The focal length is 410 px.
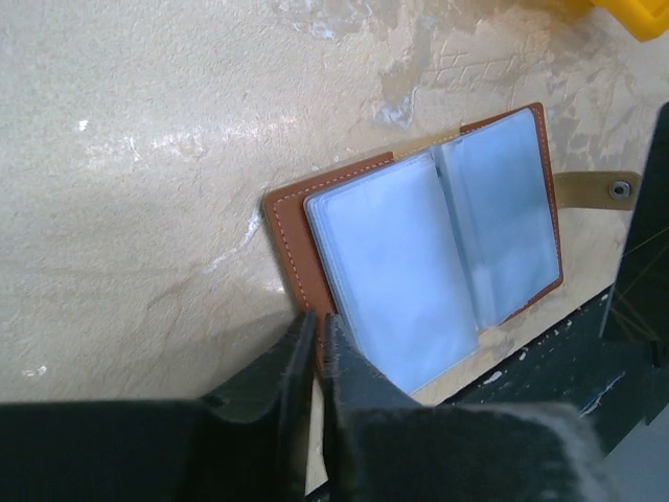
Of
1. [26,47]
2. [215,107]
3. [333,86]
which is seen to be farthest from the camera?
[333,86]

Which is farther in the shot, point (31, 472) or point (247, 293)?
point (247, 293)

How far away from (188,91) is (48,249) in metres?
0.063

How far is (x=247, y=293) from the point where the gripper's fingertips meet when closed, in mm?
28

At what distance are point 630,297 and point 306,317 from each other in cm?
11.0

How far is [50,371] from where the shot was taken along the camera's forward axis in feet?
0.382

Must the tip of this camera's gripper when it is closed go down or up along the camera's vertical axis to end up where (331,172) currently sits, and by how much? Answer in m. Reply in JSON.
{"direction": "up", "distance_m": 0.056}

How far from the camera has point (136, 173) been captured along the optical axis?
0.123 m

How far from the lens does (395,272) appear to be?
0.535 ft

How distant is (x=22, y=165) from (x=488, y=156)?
173 millimetres

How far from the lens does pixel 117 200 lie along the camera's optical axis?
12.1 cm

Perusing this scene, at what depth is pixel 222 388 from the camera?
0.081m

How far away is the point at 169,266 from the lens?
5.14 inches

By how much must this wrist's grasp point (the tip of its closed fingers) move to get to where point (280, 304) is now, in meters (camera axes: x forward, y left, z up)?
(0.003, 0.014, 0.006)

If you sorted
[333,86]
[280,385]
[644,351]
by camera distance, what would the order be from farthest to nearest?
[644,351]
[333,86]
[280,385]

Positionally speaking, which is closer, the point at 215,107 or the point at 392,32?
the point at 215,107

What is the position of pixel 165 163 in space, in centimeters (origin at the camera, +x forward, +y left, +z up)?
(12.7, 5.5, 2.8)

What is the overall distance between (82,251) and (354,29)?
125 millimetres

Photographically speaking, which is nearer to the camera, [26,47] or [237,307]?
[26,47]

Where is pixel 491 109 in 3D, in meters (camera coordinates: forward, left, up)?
(0.201, -0.075, 0.072)

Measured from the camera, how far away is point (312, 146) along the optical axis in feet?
0.501

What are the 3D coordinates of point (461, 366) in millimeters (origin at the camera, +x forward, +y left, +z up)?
(206, -61, -57)

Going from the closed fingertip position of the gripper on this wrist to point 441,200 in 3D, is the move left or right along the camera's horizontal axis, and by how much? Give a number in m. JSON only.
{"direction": "right", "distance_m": 0.051}

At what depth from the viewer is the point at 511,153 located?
0.634ft

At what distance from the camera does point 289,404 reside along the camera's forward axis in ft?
0.235

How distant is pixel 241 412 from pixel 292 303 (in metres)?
0.088

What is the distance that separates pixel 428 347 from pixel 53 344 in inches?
5.30
